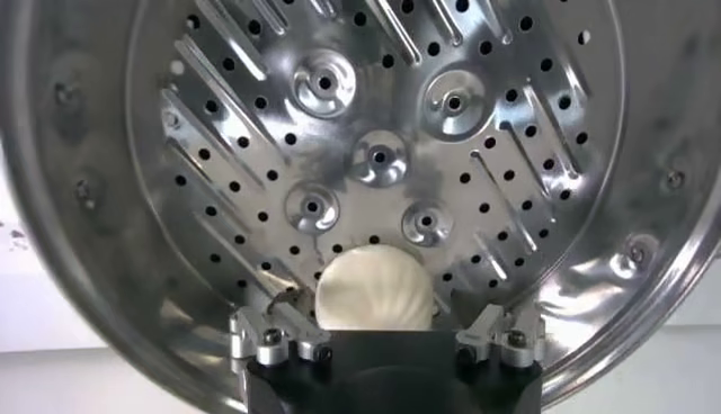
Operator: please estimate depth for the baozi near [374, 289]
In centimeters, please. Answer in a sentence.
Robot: Measured from the camera, the baozi near [374, 289] is 22.9 centimeters away.
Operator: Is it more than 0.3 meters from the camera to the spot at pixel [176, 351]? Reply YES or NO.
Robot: NO
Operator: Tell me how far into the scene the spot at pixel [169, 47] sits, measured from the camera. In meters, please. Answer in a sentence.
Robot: The spot at pixel [169, 47] sits 0.190 meters from the camera.
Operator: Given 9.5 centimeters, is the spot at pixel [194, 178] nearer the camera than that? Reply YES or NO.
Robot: NO
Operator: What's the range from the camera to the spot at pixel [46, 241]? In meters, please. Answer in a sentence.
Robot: The distance between the lens and the spot at pixel [46, 241] is 0.153 meters.
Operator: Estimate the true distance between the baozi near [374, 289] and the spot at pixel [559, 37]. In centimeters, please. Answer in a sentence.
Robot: The real-world distance between the baozi near [374, 289] and the spot at pixel [559, 37] is approximately 17.3 centimeters.
